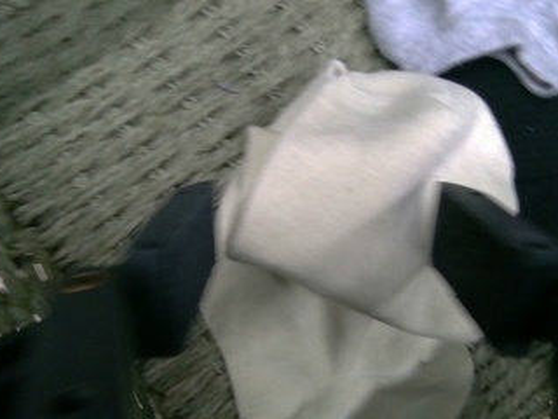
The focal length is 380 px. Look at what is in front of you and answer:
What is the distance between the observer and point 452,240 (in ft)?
0.287

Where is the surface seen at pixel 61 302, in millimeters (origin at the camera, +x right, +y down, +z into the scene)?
(-36, 16, 65)

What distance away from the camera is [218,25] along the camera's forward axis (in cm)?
15.0

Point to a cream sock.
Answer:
[351, 243]

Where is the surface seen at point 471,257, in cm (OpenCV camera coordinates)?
(4.2, 1.0, 8.0)

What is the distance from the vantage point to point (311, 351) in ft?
0.481

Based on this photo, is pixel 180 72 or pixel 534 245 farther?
pixel 180 72

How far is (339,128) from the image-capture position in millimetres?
106

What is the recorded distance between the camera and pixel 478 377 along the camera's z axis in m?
0.151

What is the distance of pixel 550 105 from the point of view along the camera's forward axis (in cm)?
13.4

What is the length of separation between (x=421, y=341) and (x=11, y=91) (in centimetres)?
18.6

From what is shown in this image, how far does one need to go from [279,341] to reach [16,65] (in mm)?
146

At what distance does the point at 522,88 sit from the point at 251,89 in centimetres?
10.2

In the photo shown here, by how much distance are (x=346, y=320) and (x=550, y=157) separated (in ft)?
0.324

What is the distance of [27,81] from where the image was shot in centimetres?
15.0

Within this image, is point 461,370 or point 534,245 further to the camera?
point 461,370

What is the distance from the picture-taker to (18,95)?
15.0 cm
